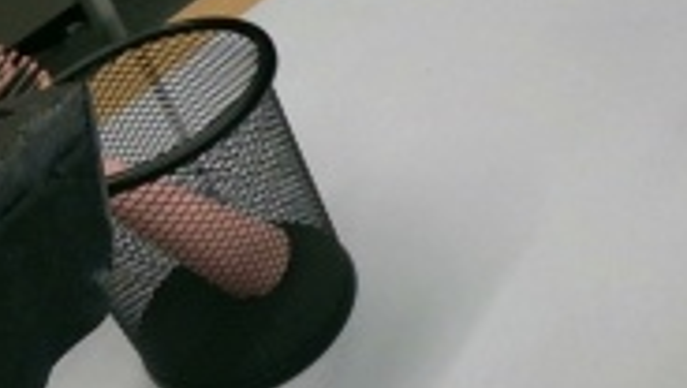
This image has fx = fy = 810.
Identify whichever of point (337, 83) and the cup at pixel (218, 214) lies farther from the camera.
point (337, 83)
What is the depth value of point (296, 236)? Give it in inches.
10.1
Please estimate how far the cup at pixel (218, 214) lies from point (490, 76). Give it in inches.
7.4
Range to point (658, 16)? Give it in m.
0.371
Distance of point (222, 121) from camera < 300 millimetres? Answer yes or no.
Yes.
